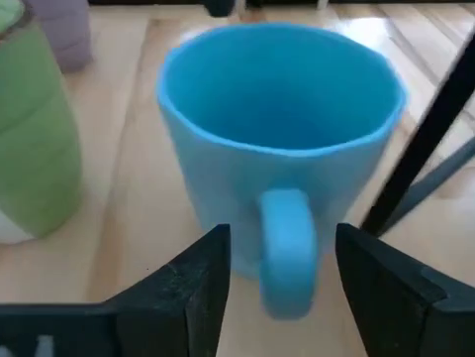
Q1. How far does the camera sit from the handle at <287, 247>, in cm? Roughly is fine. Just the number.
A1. 9

